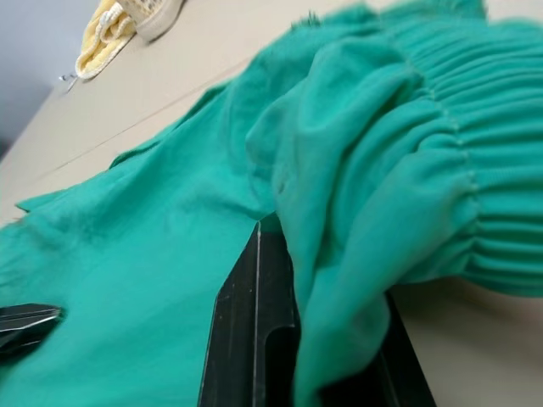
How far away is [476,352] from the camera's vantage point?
3.18 inches

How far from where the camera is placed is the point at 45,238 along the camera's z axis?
21.0 centimetres

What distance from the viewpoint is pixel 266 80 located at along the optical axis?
10.0cm

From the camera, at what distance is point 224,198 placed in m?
0.12

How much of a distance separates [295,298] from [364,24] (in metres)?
0.07

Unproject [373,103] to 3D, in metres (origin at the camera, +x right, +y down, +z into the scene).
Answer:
(0.019, -0.018, 0.061)

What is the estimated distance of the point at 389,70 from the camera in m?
0.07

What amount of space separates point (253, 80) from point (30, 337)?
18.2cm

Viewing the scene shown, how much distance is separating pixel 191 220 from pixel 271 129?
0.06 m

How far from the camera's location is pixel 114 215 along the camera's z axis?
0.18 meters

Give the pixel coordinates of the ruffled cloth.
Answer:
(382, 194)

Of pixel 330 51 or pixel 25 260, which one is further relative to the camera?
pixel 25 260

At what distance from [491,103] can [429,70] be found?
1.3 centimetres

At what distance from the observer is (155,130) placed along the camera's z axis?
290 millimetres

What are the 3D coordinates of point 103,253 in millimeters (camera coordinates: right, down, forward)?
(-94, 30, 186)

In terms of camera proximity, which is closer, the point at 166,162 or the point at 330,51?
the point at 330,51

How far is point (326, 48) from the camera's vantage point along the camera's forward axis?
73 millimetres

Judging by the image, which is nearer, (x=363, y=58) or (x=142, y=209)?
(x=363, y=58)
